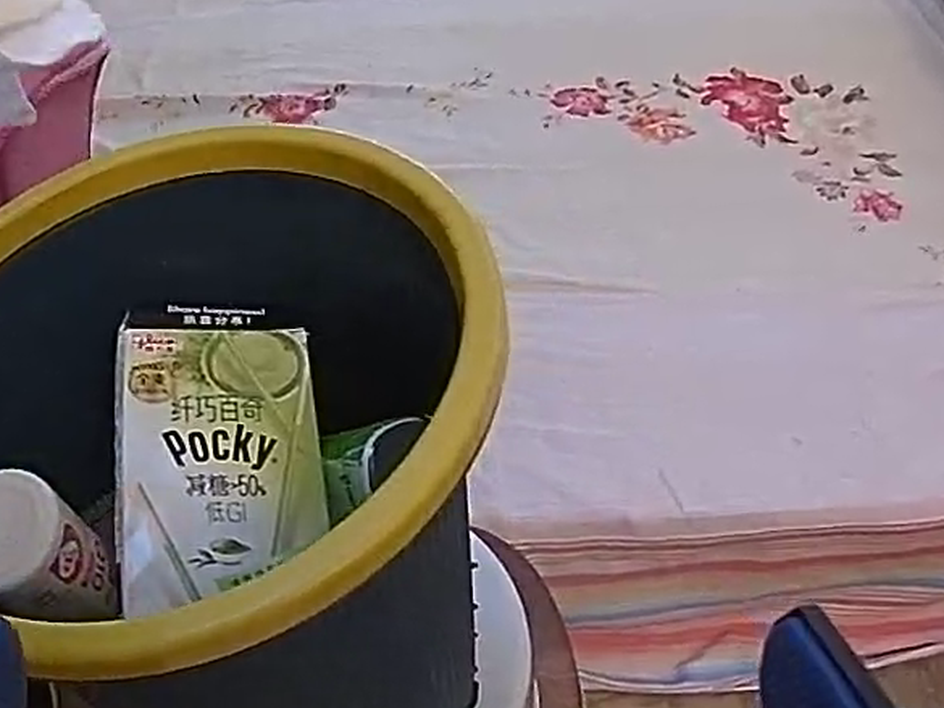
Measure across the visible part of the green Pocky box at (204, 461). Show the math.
True span ≈ 7.7 cm
Edges: (115, 465), (321, 457)
Apparent span = √((321 − 115)² + (465 − 457)²) = 206 px
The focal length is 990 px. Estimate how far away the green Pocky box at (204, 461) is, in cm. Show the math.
Distance from the camera = focal length × true span ÷ apparent span = 990 × 7.7 ÷ 206 = 37.0 cm
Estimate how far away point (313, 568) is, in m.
0.242
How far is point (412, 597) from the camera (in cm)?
30.7
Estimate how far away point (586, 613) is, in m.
0.825
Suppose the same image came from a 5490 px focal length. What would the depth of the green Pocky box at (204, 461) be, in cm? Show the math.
Distance from the camera = focal length × true span ÷ apparent span = 5490 × 7.7 ÷ 206 = 205.2 cm
